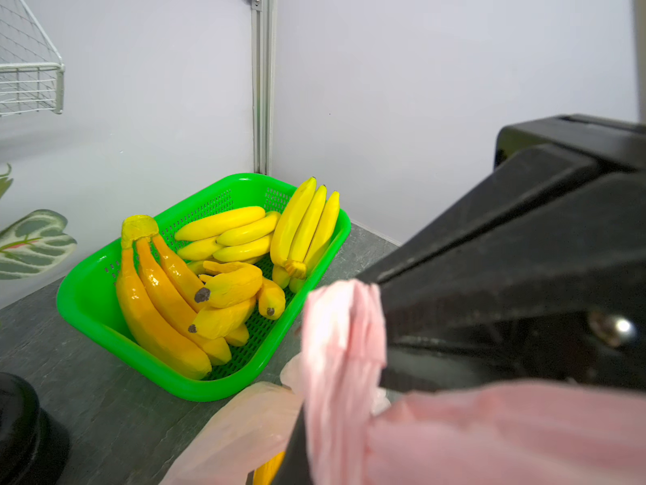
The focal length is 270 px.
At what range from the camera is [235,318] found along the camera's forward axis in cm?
31.2

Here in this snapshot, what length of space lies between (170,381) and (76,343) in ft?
0.70

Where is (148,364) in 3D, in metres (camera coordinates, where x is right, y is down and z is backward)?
(-0.172, 0.112, -0.273)

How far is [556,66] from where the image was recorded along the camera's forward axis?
0.41 meters

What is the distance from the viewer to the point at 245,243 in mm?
455

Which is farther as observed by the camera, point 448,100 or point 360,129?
point 360,129

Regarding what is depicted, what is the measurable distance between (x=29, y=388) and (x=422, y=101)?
65.5 cm

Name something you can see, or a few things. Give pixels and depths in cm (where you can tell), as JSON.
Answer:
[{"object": "green perforated plastic basket", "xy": [83, 302], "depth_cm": 32.6}, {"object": "bunched pink handles", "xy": [340, 336]}]

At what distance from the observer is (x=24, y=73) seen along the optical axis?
0.23 meters

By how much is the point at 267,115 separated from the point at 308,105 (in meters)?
0.12

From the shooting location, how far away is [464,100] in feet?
1.61

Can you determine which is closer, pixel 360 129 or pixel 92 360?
pixel 92 360

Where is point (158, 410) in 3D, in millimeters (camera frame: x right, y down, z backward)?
(-195, 188, -330)

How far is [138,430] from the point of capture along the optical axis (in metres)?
0.32

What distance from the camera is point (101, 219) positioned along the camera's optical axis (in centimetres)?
49.8

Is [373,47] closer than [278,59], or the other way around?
[373,47]

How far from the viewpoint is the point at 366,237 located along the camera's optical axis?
63.1 cm

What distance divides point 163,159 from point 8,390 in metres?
0.42
